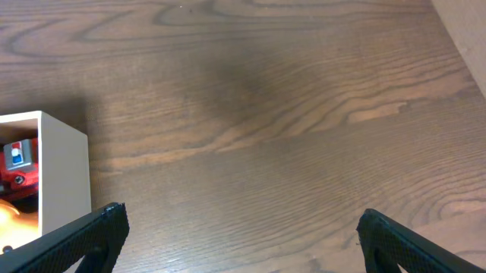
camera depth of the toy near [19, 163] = 0.270 metres
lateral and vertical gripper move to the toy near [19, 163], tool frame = Left 0.246 metres, then down 0.069 metres
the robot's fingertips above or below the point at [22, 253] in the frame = Above
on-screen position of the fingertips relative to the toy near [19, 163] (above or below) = Below
